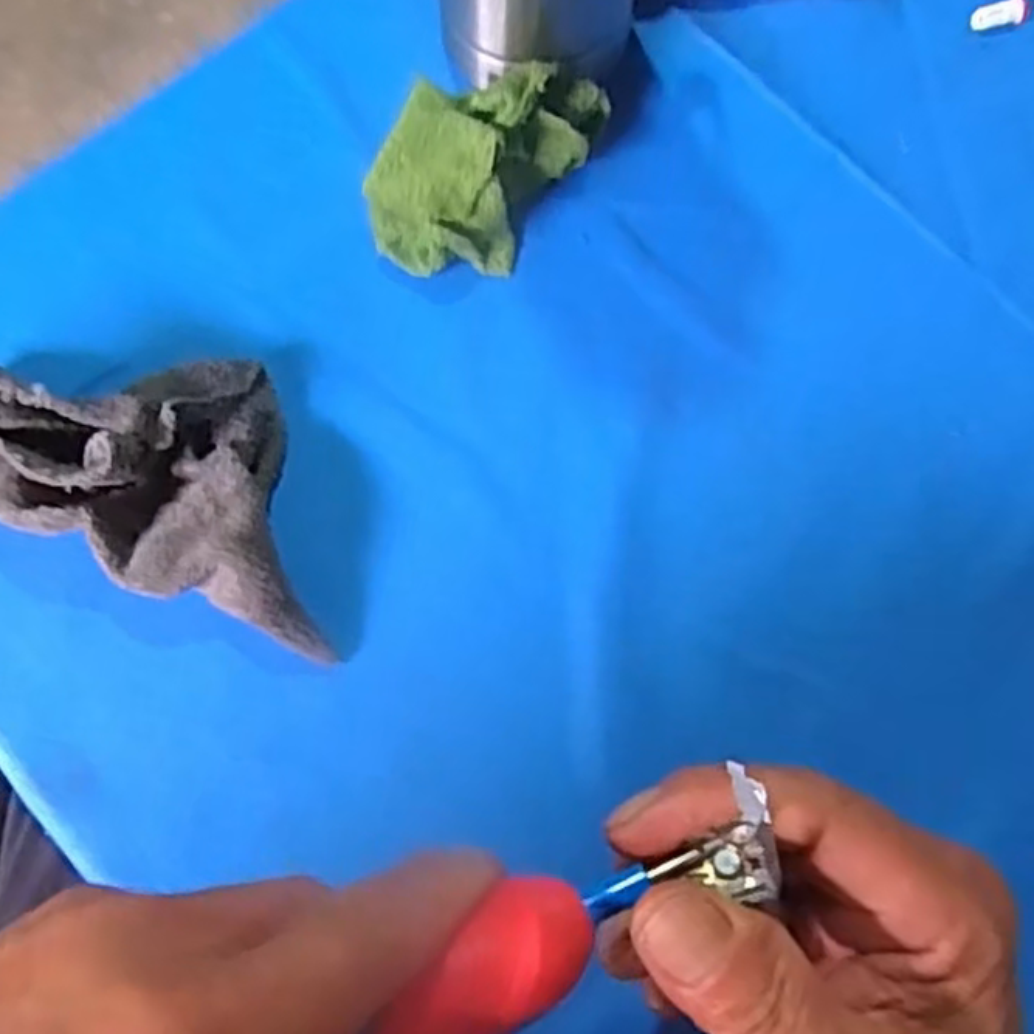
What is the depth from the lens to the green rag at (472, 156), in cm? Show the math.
Edge pixels: (373, 160), (586, 159)
Physical size across the line of sight ≈ 8.2 cm
Size in the image = √((586 − 373)² + (160 − 159)²) = 213 px
Focal length ≈ 1010 px
Distance = focal length × physical size ÷ size in the image = 1010 × 8.2 ÷ 213 = 38.9 cm
